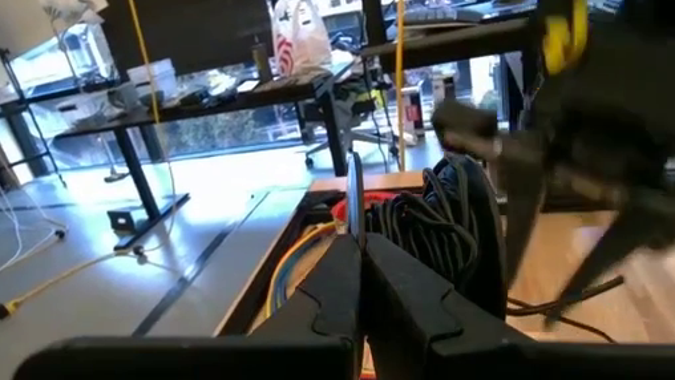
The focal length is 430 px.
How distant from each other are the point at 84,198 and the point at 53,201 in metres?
0.35

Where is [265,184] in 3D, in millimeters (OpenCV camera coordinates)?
(-547, -45, 3193)

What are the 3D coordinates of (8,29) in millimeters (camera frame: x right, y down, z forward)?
(-2728, -1327, 3326)

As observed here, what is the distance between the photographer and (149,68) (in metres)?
2.38

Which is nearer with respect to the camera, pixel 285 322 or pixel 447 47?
pixel 285 322

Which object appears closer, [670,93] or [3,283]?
[670,93]

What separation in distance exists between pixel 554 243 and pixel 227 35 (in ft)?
10.50

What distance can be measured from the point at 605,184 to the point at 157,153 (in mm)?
3801

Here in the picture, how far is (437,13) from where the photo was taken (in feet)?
3.32

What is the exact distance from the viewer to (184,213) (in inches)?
116.69

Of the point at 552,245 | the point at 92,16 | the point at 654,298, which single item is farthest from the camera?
the point at 92,16

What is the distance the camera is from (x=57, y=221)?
322.5 cm

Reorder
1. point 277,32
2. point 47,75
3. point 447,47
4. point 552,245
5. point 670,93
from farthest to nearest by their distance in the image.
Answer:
1. point 47,75
2. point 277,32
3. point 447,47
4. point 552,245
5. point 670,93

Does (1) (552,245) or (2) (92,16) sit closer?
(1) (552,245)

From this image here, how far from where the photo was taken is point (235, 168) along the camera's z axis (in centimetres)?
361.0

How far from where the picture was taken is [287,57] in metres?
2.06

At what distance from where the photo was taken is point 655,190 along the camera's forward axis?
216 mm

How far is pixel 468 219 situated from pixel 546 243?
0.45 metres

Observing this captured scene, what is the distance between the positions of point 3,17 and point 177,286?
2.95m

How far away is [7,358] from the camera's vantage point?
1818 millimetres

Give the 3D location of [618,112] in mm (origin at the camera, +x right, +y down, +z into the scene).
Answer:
(123, -34, 194)

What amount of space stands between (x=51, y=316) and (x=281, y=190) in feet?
5.11

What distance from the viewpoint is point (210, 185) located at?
3362 millimetres
